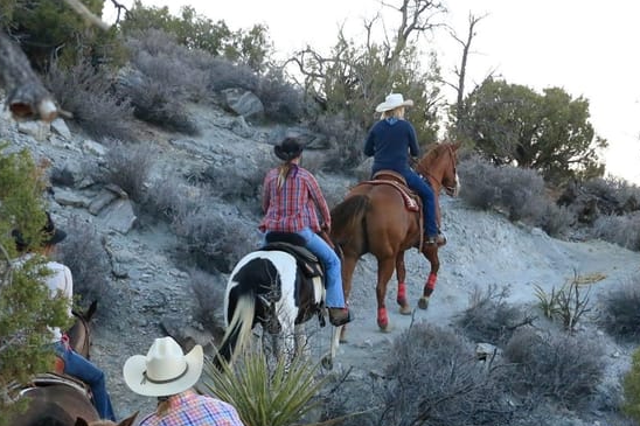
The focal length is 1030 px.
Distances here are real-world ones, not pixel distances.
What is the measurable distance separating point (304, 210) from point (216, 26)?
67.0 ft

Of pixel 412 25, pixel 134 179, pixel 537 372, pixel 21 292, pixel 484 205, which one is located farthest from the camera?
pixel 412 25

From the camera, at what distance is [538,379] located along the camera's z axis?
11.8 metres

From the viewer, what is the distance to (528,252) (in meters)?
19.5

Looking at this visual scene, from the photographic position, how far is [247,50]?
28.8 meters

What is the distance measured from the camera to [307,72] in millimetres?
22845

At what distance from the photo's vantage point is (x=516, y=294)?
55.7ft

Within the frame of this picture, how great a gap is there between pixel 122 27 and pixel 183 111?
12.6 feet

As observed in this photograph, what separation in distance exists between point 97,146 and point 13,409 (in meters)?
10.6

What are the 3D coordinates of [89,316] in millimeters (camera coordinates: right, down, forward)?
(-1897, 857, 8565)

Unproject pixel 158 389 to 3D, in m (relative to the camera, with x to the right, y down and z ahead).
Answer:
(-0.85, 0.93, 5.47)

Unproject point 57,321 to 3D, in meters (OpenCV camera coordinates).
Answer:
(-1.64, 0.68, 6.50)

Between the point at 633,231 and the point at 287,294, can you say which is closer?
the point at 287,294

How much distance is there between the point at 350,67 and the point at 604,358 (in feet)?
34.4

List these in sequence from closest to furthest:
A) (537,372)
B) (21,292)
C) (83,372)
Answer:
1. (21,292)
2. (83,372)
3. (537,372)

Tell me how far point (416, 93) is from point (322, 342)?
1094 cm

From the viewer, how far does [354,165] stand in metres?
19.9

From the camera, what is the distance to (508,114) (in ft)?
83.2

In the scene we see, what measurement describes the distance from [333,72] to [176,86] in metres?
3.57

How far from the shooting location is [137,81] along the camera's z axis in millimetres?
20251

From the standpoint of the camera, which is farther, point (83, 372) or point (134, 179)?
point (134, 179)

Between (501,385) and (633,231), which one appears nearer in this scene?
(501,385)

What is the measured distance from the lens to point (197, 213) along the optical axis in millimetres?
15366
